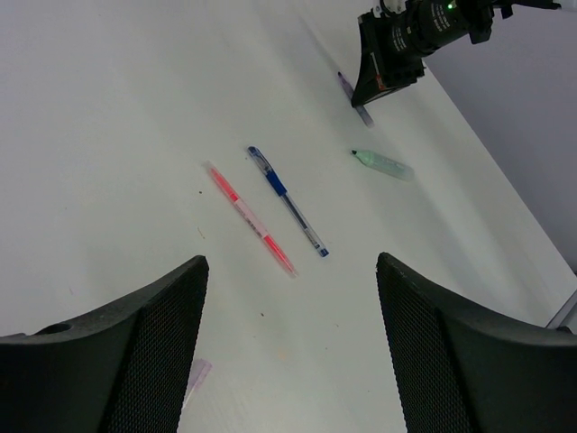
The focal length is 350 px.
Sweeping your gaze from the left side of the picture, which of the blue pen at (288, 200) or the pale lilac cap at (196, 374) would you notice earlier?
A. the pale lilac cap
B. the blue pen

A

To move the blue pen at (288, 200) onto the spot of the pale lilac cap at (196, 374) by the shortest path, which way does it go in the image, left or right?
A. right
B. left

B

Viewing this photo on a small screen that starts at the top and scrolls down, which of the blue pen at (288, 200) or the pale lilac cap at (196, 374) comes into view last?
A. the blue pen
B. the pale lilac cap

B

